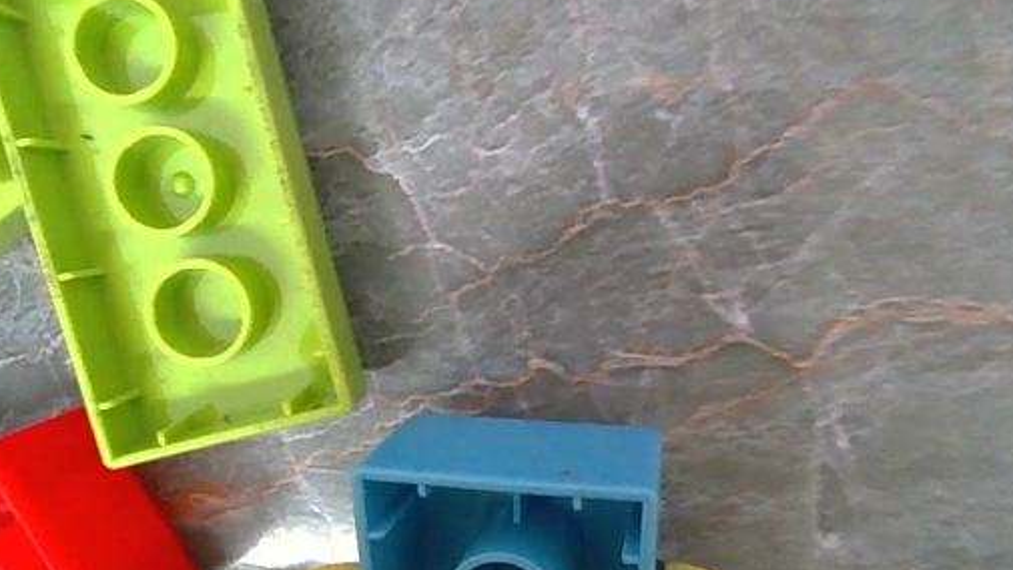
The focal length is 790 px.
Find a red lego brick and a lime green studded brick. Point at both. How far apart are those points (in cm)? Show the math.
Red lego brick: at (29, 566), depth: about 9.7 cm
Lime green studded brick: at (115, 5), depth: about 9.1 cm
Offset in the image plane: about 6.9 cm
Depth offset = 9.7 - 9.1 = 0.6 cm
Distance = sqrt(offset in the image plane^2 + depth offset^2) = sqrt(6.9^2 + 0.6^2) = 6.9 cm
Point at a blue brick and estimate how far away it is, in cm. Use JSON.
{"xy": [506, 532], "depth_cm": 8.5}
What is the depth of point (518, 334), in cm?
10.2
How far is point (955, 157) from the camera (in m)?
0.089
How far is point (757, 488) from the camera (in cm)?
9.9
